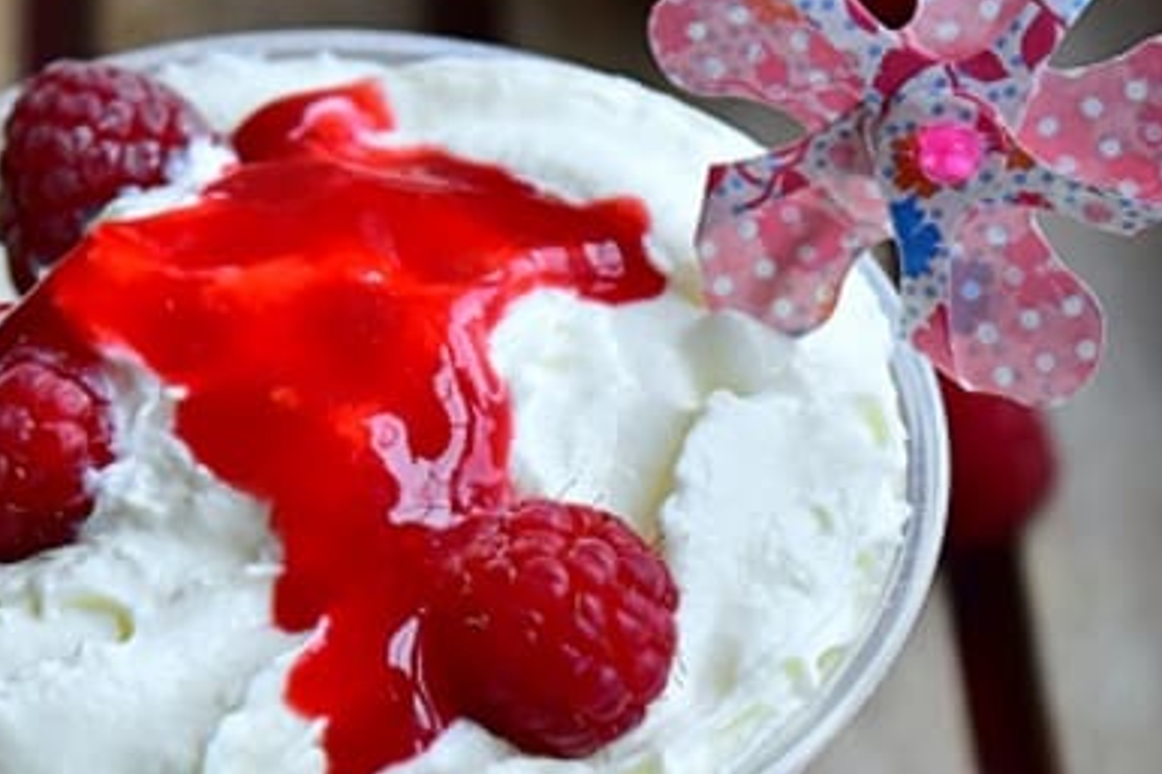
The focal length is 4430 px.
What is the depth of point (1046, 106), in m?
0.325
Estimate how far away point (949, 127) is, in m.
0.326
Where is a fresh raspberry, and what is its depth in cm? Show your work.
Location: (549, 624)
Edges: (447, 531), (642, 715)
Apparent size = √((642 − 447)² + (715 − 531)²) = 268 px
Real size ≈ 1.9 cm
Distance from the camera = focal length × real size ÷ apparent size = 4430 × 1.9 ÷ 268 = 31.4 cm
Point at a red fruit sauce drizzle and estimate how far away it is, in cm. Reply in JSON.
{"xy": [335, 365], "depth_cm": 32.7}
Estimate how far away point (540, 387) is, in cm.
32.9
